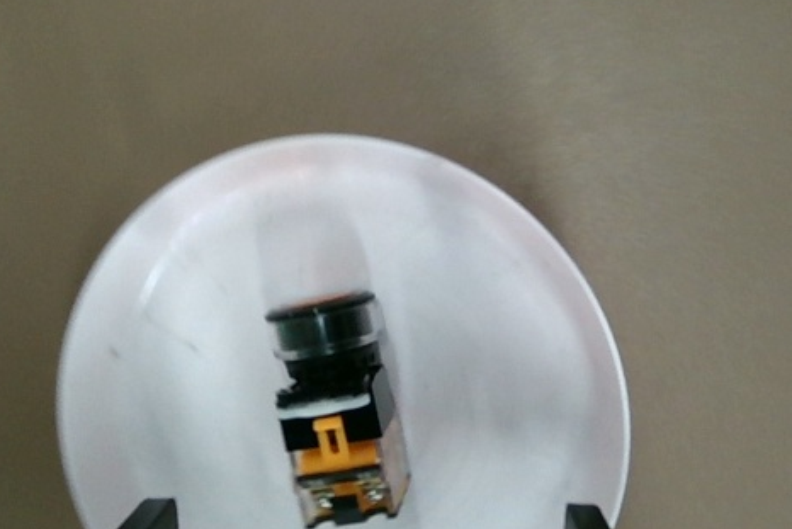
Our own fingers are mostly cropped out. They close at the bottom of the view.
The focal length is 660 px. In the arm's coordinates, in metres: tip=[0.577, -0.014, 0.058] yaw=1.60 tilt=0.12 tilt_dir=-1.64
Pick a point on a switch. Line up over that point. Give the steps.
Switch: at (335, 410)
Spot straight below the gripper: (398, 465)
Offset right in the picture ≈ -0.016 m
Offset up in the picture ≈ 0.020 m
Picture right, in the arm's axes = (cos(yaw), sin(yaw)) = (cos(1.60), sin(1.60)) = (-0.029, 1.000)
Picture up, in the arm's axes = (-sin(yaw), cos(yaw)) = (-1.000, -0.029)
Move = offset right × picture right + offset up × picture up = -0.016 × (-0.029, 1.000) + 0.020 × (-1.000, -0.029) = (-0.020, -0.017) m
New position = tip + move = (0.577, -0.014) + (-0.020, -0.017) = (0.557, -0.031) m
Distance to move = √((-0.020)² + (-0.017)²) = 0.026 m
Lined up to begin with (within 0.02 m)? 0.026 ≥ 0.02, so no
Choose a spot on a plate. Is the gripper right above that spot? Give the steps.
Plate: at (536, 381)
Spot straight below the gripper: (398, 465)
Offset right in the picture ≈ 0.042 m
Offset up in the picture ≈ 0.022 m
Picture right, in the arm's axes = (cos(yaw), sin(yaw)) = (cos(1.60), sin(1.60)) = (-0.029, 1.000)
Picture up, in the arm's axes = (-sin(yaw), cos(yaw)) = (-1.000, -0.029)
Move = offset right × picture right + offset up × picture up = 0.042 × (-0.029, 1.000) + 0.022 × (-1.000, -0.029) = (-0.023, 0.041) m
New position = tip + move = (0.577, -0.014) + (-0.023, 0.041) = (0.554, 0.027) m
Distance to move = √((-0.023)² + 0.041²) = 0.047 m
Lined up (within 0.02 m)? 0.047 ≥ 0.02, so no
